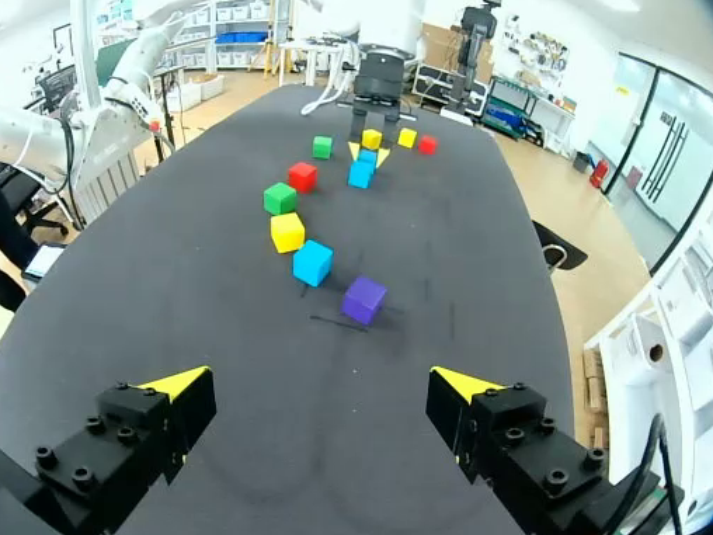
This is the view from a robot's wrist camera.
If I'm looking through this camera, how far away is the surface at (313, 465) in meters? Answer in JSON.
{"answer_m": 0.190}
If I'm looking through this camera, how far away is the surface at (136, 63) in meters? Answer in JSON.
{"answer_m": 0.484}
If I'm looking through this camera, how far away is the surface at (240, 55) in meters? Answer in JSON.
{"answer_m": 3.175}
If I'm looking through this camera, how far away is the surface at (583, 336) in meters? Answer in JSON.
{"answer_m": 1.276}
